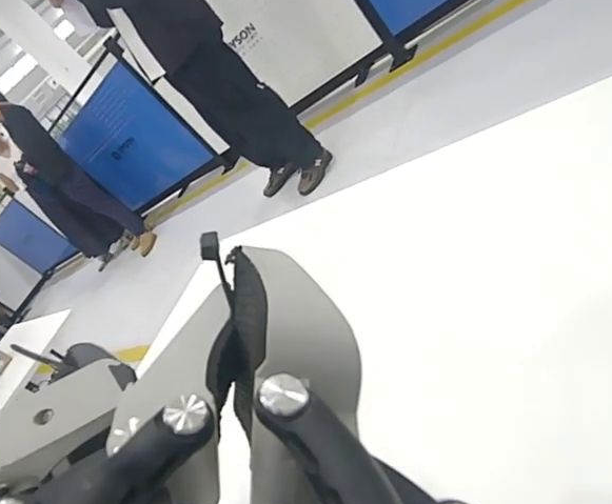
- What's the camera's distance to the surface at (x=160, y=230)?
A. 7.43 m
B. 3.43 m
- B
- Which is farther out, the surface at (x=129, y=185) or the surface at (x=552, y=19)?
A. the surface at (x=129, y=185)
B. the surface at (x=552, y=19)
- A
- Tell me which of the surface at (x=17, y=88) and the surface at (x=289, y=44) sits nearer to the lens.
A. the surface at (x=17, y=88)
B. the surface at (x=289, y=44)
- B
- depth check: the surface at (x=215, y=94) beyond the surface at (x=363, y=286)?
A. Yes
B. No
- A
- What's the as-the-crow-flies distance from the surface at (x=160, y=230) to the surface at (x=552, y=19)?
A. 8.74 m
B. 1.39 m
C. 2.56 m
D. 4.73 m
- C
